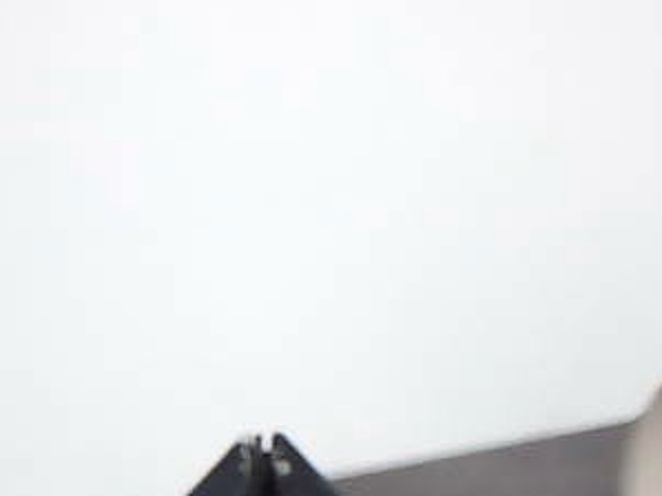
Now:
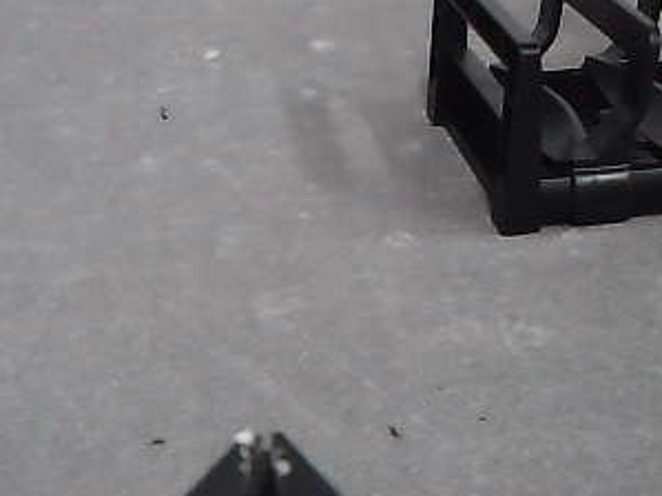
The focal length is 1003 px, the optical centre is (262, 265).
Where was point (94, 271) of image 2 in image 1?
out of view
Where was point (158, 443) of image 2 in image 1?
out of view
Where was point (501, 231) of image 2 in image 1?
out of view
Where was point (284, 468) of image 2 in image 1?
on the gripper
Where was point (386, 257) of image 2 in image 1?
out of view
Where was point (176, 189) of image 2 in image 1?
out of view
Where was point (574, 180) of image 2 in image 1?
out of view
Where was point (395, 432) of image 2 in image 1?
out of view
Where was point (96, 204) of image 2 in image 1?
out of view
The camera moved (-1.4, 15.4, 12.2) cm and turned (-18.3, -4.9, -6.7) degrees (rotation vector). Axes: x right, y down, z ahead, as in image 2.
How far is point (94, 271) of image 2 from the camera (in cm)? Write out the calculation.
Match in image 1: out of view, so can't triangulate
Estimated depth ≈ 38.9 cm
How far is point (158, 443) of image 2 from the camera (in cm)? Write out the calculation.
Match in image 1: out of view, so can't triangulate
Estimated depth ≈ 30.8 cm
